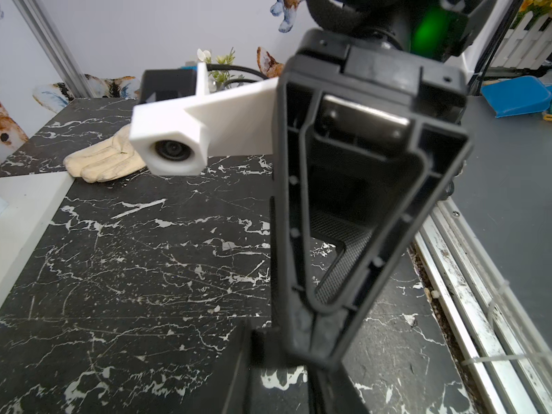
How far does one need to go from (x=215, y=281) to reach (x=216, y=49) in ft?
1.84

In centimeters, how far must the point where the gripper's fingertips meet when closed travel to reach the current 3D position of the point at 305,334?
3.2

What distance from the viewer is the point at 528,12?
0.52 metres

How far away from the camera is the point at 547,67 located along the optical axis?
612 millimetres

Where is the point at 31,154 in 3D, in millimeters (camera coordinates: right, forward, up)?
(-485, 471, 98)

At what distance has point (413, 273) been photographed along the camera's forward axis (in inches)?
11.86

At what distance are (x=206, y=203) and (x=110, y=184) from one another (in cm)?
17.8

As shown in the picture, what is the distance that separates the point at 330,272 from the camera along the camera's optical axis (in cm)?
8.4

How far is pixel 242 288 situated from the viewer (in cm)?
29.1

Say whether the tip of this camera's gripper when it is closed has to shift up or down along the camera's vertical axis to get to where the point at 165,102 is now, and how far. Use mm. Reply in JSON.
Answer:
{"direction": "up", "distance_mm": 95}

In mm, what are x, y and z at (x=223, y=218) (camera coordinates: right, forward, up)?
(-79, 358, -16)

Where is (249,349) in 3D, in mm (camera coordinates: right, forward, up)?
(-9, 83, -47)

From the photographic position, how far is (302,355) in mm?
67

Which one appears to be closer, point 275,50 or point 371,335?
point 371,335

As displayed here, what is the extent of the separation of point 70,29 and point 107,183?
0.47m

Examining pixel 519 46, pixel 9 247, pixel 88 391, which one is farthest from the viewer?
pixel 519 46

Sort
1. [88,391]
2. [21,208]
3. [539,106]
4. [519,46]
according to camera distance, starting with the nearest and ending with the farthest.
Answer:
[88,391], [21,208], [539,106], [519,46]

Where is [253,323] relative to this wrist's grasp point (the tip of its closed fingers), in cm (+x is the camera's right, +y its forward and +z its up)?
(-2.8, 17.0, -7.5)

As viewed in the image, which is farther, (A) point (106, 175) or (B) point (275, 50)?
(B) point (275, 50)

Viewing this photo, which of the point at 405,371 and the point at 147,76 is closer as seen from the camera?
the point at 147,76

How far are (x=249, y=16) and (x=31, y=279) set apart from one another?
0.61 metres

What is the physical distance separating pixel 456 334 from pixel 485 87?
1.975 ft

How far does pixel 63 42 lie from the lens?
600 millimetres

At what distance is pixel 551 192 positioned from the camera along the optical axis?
378mm

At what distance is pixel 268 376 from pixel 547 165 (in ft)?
1.95

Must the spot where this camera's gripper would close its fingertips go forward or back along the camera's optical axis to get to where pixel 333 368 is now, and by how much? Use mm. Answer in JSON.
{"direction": "back", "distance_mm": 28}

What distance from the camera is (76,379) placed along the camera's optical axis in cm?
23.8
